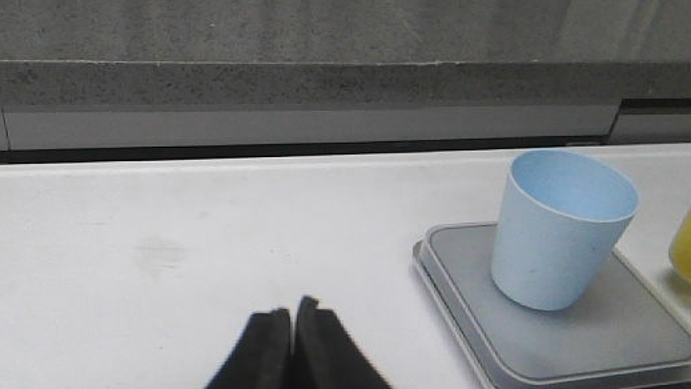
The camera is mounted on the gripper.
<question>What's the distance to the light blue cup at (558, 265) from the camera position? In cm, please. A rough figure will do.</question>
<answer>39 cm</answer>
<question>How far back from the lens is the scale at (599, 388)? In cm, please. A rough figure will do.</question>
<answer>38 cm</answer>
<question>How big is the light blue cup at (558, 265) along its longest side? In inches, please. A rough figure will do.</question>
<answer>4 in</answer>
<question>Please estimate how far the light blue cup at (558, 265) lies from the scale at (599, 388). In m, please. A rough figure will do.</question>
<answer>0.07 m</answer>
